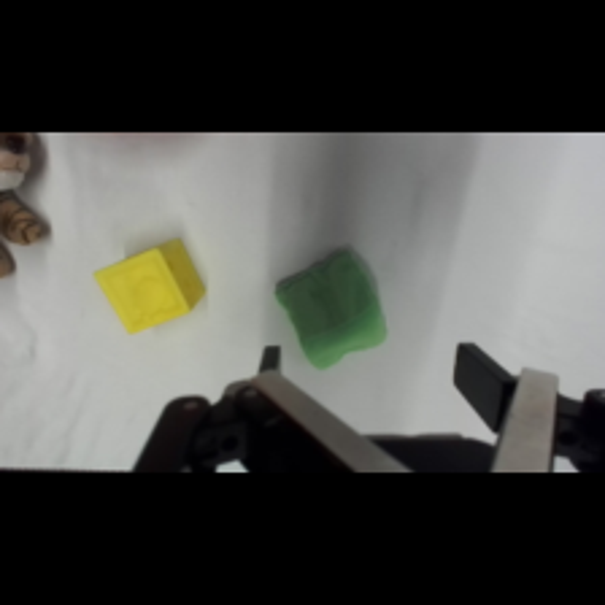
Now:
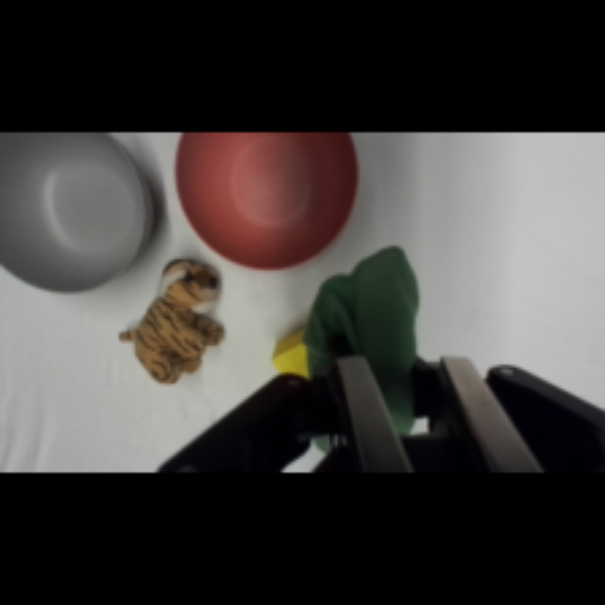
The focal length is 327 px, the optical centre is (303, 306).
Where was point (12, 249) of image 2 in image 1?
out of view
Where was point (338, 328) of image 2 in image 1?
moved
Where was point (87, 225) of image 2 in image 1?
out of view
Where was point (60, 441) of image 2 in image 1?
out of view
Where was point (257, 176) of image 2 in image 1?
out of view
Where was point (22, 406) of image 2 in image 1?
out of view
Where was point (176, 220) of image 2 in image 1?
out of view
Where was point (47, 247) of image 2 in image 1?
out of view
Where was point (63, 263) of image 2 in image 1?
out of view
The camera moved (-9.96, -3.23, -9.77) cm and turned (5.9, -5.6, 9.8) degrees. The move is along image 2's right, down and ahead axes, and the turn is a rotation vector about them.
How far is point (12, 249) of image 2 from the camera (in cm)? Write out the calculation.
Same point in image 1: out of view, so can't triangulate
Depth by eye ≈ 33.8 cm
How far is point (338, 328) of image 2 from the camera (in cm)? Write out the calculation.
Same point in image 1: it moved, so can't triangulate
Depth by eye ≈ 13.7 cm
